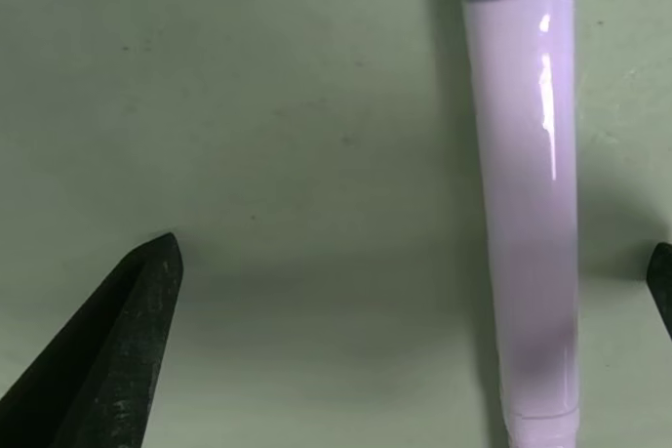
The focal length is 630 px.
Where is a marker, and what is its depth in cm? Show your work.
Location: (527, 221)
Opposite edges: (487, 228), (576, 223)
Apparent size = sqrt((576 - 487)**2 + (228 - 223)**2) = 89 px
True size ~ 1.5 cm
Distance from the camera = focal length * true size / apparent size = 630 * 1.5 / 89 = 10.6 cm
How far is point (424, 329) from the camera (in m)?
0.134
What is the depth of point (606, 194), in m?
0.119
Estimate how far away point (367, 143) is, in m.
0.115
